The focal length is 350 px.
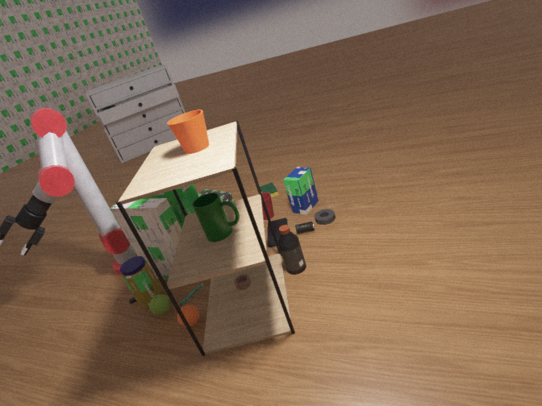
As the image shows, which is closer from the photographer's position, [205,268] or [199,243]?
[205,268]

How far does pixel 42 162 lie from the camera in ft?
3.415

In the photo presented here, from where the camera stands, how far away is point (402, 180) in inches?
52.98

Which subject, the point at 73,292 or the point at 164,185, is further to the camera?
the point at 73,292

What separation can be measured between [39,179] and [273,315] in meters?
0.770

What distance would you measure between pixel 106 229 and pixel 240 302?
57.9 cm

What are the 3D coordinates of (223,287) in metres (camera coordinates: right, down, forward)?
(-0.148, 0.260, 1.085)

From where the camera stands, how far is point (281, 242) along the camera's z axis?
1.017 m

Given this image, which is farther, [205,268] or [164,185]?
[205,268]

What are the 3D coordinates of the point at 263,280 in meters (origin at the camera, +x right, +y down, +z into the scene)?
(-0.024, 0.234, 1.061)

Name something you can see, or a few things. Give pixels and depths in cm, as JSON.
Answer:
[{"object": "mug", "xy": [214, 216], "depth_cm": 85.4}, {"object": "cup", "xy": [190, 131], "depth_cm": 77.1}, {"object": "bottle", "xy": [291, 251], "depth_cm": 101.6}, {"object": "box", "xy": [152, 230], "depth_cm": 108.4}]

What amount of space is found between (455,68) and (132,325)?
243.1 centimetres

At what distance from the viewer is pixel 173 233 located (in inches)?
42.28

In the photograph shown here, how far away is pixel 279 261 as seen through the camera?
111.9cm

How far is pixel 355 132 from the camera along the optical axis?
74.14 inches

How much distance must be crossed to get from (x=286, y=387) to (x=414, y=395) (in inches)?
9.99

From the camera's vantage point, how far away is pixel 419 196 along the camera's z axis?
4.022 feet

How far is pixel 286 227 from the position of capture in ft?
3.315
